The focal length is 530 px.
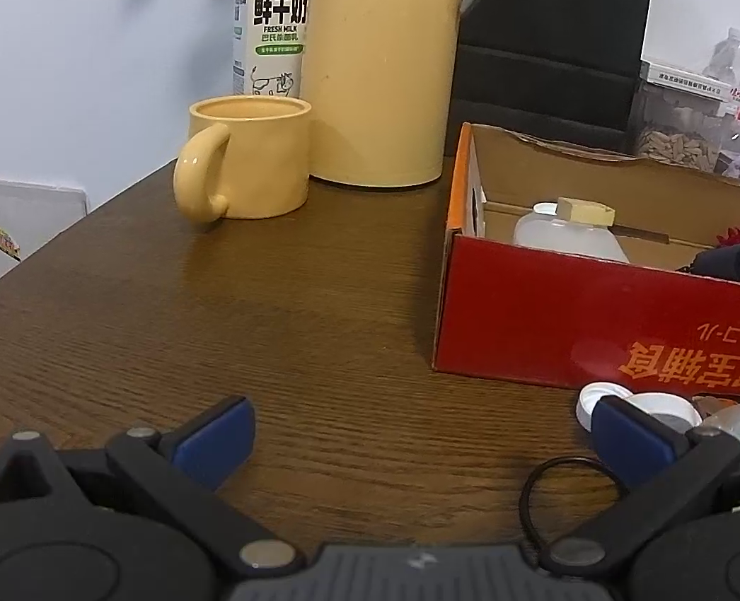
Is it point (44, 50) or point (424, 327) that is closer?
point (424, 327)

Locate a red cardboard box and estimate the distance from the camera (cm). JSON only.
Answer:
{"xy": [675, 322], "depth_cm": 20.2}

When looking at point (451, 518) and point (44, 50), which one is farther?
point (44, 50)

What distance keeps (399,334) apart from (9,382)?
0.657 feet

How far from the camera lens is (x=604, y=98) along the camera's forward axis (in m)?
0.501

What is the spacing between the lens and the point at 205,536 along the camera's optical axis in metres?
0.067

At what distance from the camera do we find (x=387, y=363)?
9.74 inches

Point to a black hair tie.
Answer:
(562, 495)

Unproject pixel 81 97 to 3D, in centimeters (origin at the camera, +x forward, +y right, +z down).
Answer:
(74.1, -49.0, -32.5)

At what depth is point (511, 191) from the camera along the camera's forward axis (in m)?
0.413

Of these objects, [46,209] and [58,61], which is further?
[46,209]

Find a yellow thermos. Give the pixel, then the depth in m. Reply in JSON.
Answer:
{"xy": [385, 25], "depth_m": 0.381}

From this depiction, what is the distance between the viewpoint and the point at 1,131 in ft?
2.632

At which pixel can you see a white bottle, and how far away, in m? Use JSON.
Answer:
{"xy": [569, 230], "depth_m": 0.290}

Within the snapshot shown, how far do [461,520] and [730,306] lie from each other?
14.6 centimetres

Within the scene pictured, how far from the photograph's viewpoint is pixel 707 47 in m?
0.530

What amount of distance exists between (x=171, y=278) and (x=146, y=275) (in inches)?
0.69

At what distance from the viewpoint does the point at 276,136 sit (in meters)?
0.355

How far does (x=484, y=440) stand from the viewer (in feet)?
0.676

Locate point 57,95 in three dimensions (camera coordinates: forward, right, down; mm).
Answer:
(745, -549, -339)

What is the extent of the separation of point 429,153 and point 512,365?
0.906 ft
